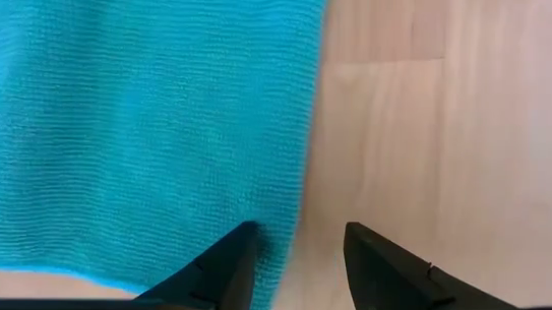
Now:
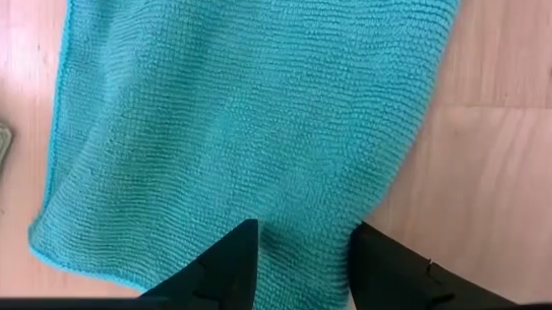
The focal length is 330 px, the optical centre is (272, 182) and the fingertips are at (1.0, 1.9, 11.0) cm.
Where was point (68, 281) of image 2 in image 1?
out of view
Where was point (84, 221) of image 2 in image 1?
out of view
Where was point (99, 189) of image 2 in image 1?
[5, 178]
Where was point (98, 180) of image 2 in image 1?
[2, 168]
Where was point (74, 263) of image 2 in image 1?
out of view
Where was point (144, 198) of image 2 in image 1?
[60, 182]
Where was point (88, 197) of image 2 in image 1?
out of view
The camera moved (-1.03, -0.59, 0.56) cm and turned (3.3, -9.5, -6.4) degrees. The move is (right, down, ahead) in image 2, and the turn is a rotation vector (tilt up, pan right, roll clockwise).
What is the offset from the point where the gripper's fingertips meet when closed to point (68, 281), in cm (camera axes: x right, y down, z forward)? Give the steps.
In image 1: out of view, so can't triangulate
Estimated depth ~ 14.8 cm
Right of the camera = (x - centre x) * depth / focal length = (68 - 272) * 14.8 / 330 = -9.1 cm
Down from the camera = (y - centre y) * depth / focal length = (281 - 182) * 14.8 / 330 = 4.4 cm
Offset = (right, down, depth) - fingertips = (-9.1, 4.4, 14.8) - (1.0, 1.9, 11.0) = (-10.1, 2.5, 3.8) cm
If I closed now, would that point be between the fingertips? no
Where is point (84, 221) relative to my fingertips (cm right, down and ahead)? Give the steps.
In image 1: out of view, so can't triangulate
Estimated depth ~ 13.1 cm
Right of the camera = (x - centre x) * depth / focal length = (84 - 272) * 13.1 / 330 = -7.5 cm
Down from the camera = (y - centre y) * depth / focal length = (221 - 182) * 13.1 / 330 = 1.5 cm
Offset = (right, down, depth) - fingertips = (-7.5, 1.5, 13.1) - (1.0, 1.9, 11.0) = (-8.5, -0.4, 2.1) cm
If I closed now, would that point be between the fingertips? no
